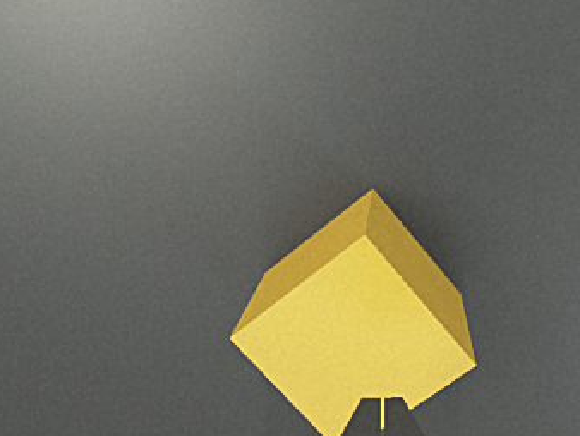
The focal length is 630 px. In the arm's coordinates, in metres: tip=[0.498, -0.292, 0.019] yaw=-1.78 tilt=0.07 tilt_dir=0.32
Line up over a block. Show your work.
Block: at (356, 320)
Going straight down, the gripper lands at: (386, 345)
Gap right in the image ≈ -0.008 m
Gap up in the image ≈ 0.007 m
Image right, in the arm's axes = (cos(yaw), sin(yaw)) = (cos(-1.78), sin(-1.78)) = (-0.208, -0.978)
Image up, in the arm's axes = (-sin(yaw), cos(yaw)) = (0.978, -0.208)
Move = gap right × image right + gap up × image up = -0.008 × (-0.208, -0.978) + 0.007 × (0.978, -0.208) = (0.009, 0.006) m
Goal = tip + move = (0.498, -0.292) + (0.009, 0.006) = (0.507, -0.286) m
Length of the move = √(0.009² + 0.006²) = 0.011 m
Lined up before moving (within 0.02 m)? 0.011 < 0.02, so yes
